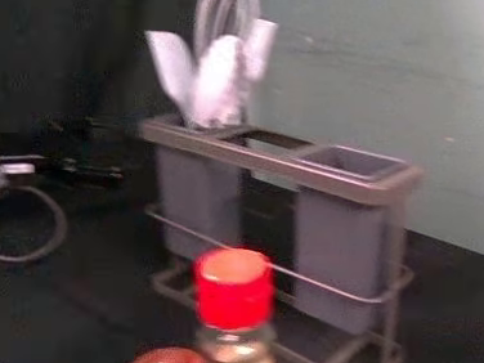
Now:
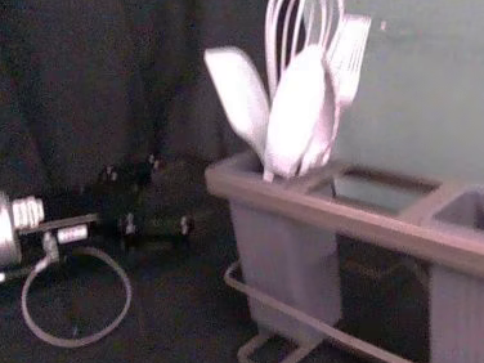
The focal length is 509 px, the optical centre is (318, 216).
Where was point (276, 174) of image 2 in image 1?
[196, 127]
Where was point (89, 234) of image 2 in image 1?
[35, 171]
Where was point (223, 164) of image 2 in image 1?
[154, 119]
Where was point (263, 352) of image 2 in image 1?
[173, 280]
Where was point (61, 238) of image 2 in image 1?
[9, 170]
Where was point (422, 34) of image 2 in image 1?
[341, 50]
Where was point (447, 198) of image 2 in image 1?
[315, 149]
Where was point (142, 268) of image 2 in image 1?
[72, 215]
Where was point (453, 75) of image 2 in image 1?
[364, 88]
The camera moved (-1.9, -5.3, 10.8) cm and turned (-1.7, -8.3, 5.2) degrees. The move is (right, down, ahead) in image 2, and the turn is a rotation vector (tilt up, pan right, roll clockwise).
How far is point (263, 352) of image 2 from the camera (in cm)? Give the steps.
Match in image 1: (173, 280)
Lens distortion: small
With the camera's turn undone = (173, 280) rotated by (1.7, 8.3, -5.2) degrees = (256, 272)
Disparity in y = 272 − 352 = -80 px
Pixels from centre = 272 − 216 = 56 px
Depth = (focal length × move down − pixels from centre × move ahead) ÷ disparity = (509 × (-5.3) − 56 × 10.8) ÷ (-80) = (-2697.7 − 604.8) ÷ (-80) = -3302.5 ÷ (-80) = 41.3 cm
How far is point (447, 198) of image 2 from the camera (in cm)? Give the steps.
Match in image 1: (315, 149)
Lens distortion: small
With the camera's turn undone = (315, 149) rotated by (1.7, 8.3, -5.2) degrees = (382, 130)
Disparity in y = 130 − 198 = -68 px
Pixels from centre = 130 − 216 = -86 px
Depth = (focal length × move down − pixels from centre × move ahead) ÷ disparity = (509 × (-5.3) − (-86) × 10.8) ÷ (-68) = (-2697.7 − (-928.8)) ÷ (-68) = -1768.9 ÷ (-68) = 26.0 cm
